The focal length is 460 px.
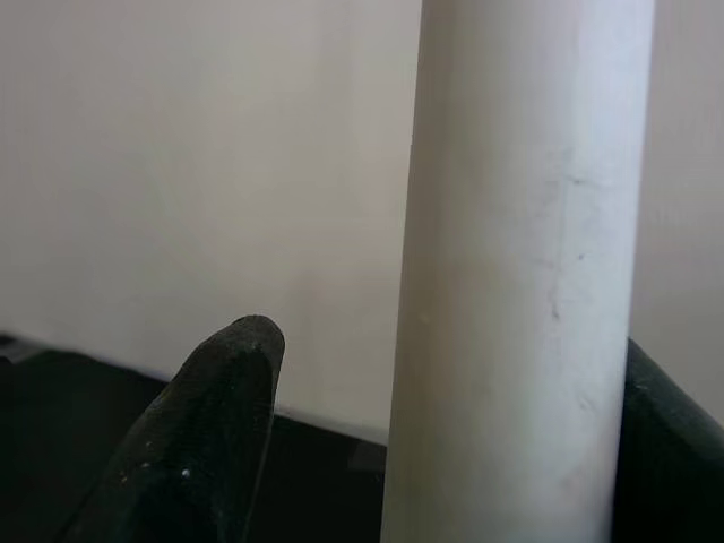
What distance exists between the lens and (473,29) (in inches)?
2.44

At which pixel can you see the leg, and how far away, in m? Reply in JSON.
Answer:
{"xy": [515, 284], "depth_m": 0.060}

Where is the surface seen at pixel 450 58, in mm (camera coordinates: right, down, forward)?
(11, -30, 65)

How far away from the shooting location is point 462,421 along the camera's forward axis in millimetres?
61

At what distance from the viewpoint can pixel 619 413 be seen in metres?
0.068

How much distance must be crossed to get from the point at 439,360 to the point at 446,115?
34mm

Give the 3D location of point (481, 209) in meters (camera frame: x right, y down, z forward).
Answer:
(0.015, -0.008, 0.061)

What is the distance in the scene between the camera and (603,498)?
6.6cm

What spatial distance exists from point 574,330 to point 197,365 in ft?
0.186

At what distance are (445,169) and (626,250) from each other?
0.028 metres

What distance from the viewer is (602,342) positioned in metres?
0.063

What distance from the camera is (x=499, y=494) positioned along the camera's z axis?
0.199 ft

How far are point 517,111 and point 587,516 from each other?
0.056 m

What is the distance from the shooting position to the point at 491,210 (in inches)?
2.39

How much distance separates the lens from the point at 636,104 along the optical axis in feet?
0.211
